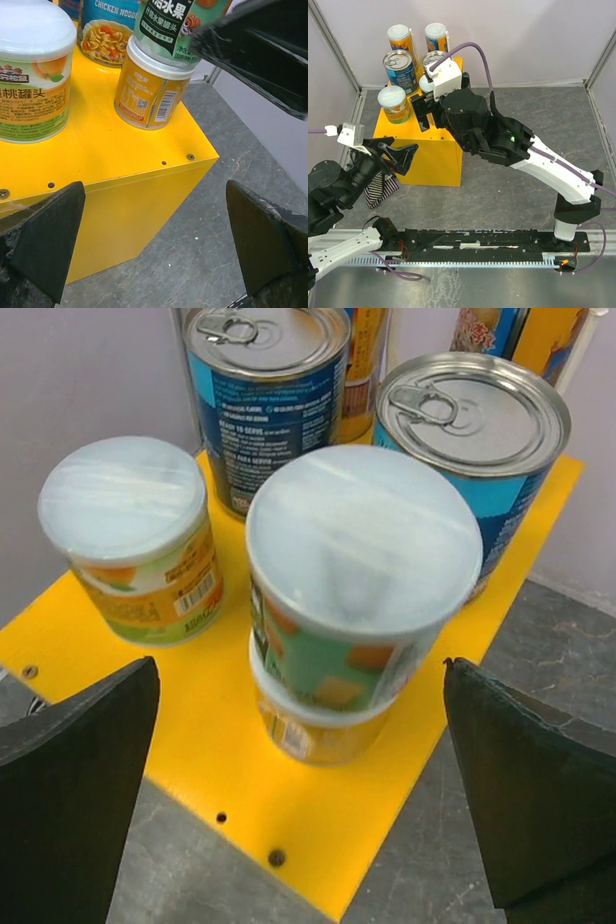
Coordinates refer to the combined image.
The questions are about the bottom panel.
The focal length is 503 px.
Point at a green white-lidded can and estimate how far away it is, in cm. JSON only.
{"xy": [358, 565], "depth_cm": 13.6}
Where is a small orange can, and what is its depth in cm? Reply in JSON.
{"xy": [313, 732], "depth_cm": 20.5}
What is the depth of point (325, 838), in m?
0.232
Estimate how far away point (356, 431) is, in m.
0.365
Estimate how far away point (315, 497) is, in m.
0.145
